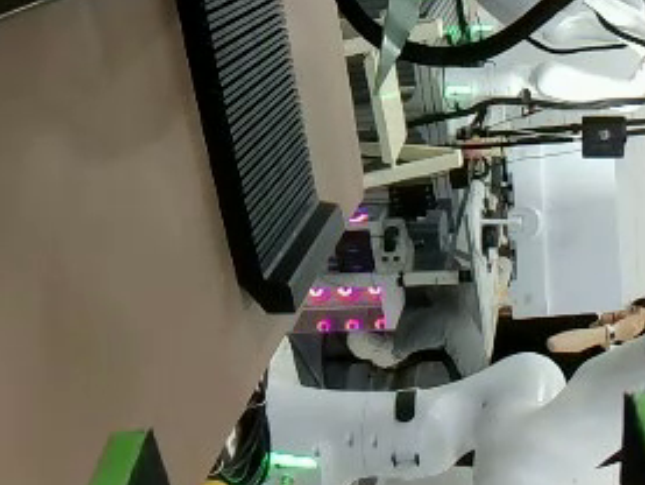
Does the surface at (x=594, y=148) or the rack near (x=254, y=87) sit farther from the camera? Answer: That's the surface at (x=594, y=148).
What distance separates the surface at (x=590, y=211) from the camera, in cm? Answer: Roughly 273.4 centimeters.
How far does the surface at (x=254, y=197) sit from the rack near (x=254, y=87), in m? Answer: ~0.099 meters
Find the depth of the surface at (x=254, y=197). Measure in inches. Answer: Roughly 28.9 inches.
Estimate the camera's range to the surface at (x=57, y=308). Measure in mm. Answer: That's 488 millimeters.
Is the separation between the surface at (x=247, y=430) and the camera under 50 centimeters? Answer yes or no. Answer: no
